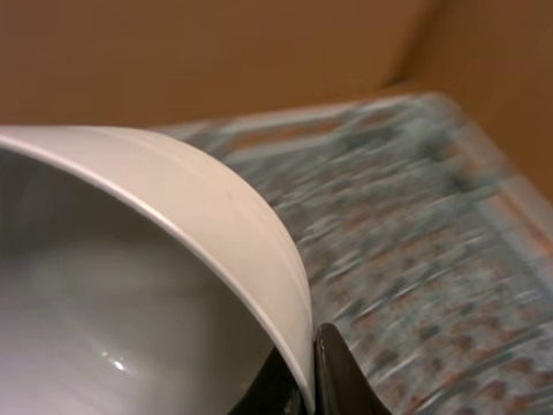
<question>Estimate how far from the lens the spot at pixel 419,270 is. (in cm)</question>
<answer>Around 42 cm.</answer>
<question>How far is the spot at pixel 499,82 located from the spot at pixel 336,155 (cm)?</question>
<answer>roughly 29 cm</answer>
<question>Tell me the distance from the viewpoint to the spot at pixel 491,204. (in cm)</question>
<answer>Its depth is about 49 cm.</answer>
<question>For my depth test, please say which of the spot at pixel 391,76 and the spot at pixel 537,196 is the farther object.</question>
<answer>The spot at pixel 391,76, by depth.</answer>
